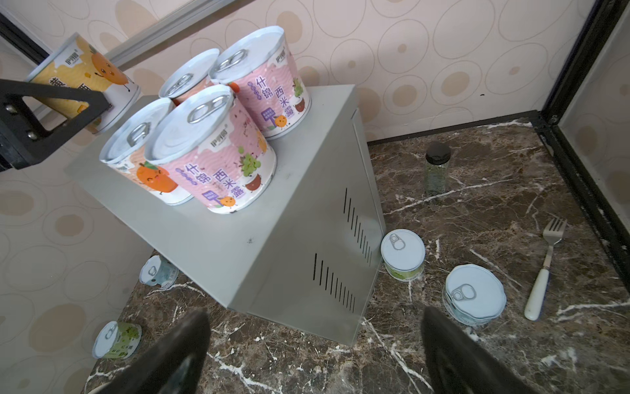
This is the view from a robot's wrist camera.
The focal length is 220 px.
Q: Of pixel (373,104) and pixel (393,248), which sits deeper in the scene?
A: pixel (373,104)
Q: How far would I have to move to get from the fork at (545,270) to pixel (66,113) in a straight line? A rough figure will do.
A: 664 millimetres
Q: Looking at this photo, what's the depth of the fork at (545,270)? A rough figure will do.
A: 354 millimetres
Q: How far does the camera sit from pixel (447,294)? A rough figure will do.
A: 341 millimetres
Q: As seen in the photo, which lies farther from the camera: pixel (404,24) or pixel (106,63)?
A: pixel (404,24)
Q: Which is the more faraway one, pixel (347,379) or pixel (66,113)?
A: pixel (347,379)
